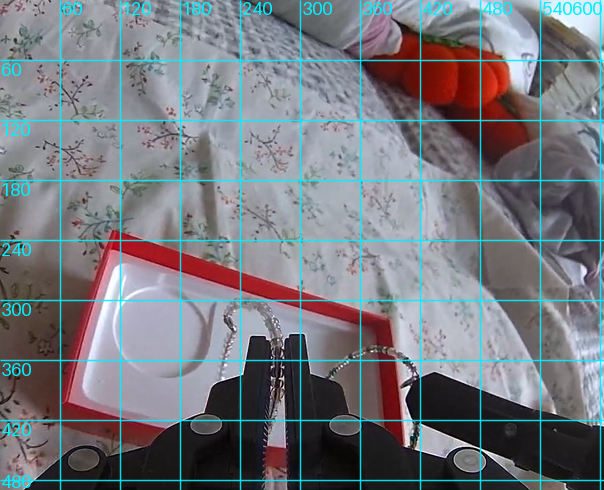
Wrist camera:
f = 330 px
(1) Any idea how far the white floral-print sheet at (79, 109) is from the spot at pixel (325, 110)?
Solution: It comes to 28.5cm.
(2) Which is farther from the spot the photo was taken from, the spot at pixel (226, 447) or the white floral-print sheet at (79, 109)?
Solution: Probably the white floral-print sheet at (79, 109).
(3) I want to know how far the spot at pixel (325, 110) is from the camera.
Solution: I'd say 46.0cm.
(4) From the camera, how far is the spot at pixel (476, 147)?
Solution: I'd estimate 80.8cm.
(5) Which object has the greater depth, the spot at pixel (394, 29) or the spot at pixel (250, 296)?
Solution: That would be the spot at pixel (394, 29).
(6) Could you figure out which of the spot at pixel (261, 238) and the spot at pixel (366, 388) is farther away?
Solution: I'd go with the spot at pixel (261, 238).
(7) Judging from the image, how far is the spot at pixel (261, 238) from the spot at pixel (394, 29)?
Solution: My estimate is 62.2cm.
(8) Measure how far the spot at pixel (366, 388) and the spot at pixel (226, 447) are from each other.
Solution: Straight line: 16.7cm.
